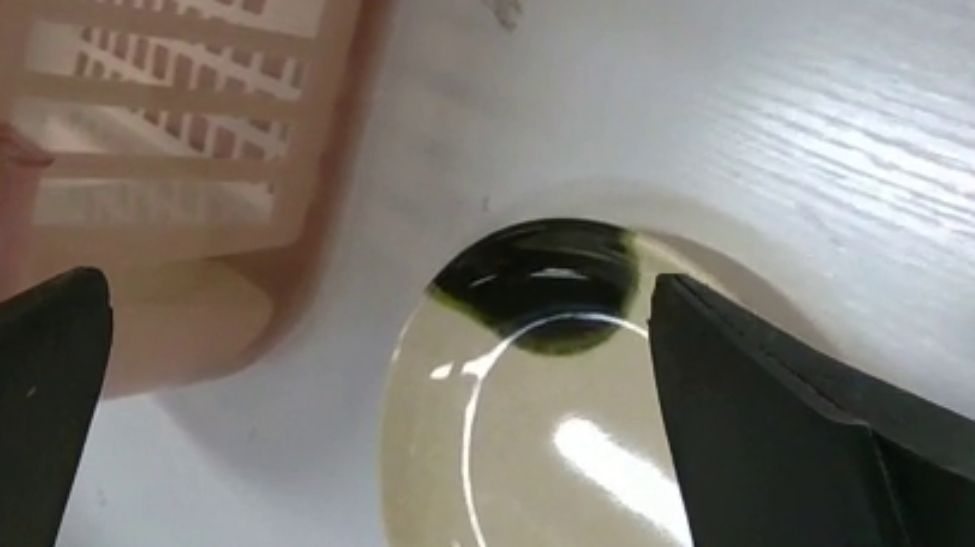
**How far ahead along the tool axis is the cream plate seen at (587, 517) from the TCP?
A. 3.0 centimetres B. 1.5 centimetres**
B

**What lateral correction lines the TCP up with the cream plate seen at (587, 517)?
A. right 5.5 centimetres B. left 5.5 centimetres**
A

